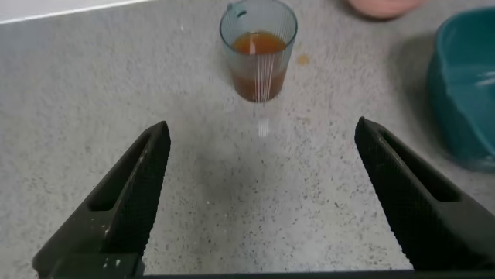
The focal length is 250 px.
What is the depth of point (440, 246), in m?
0.07
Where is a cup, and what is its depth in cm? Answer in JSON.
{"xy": [258, 23], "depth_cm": 31.3}
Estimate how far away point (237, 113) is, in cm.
35.1
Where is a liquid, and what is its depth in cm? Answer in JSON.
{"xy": [258, 82], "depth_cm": 30.1}
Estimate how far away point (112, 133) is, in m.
0.35
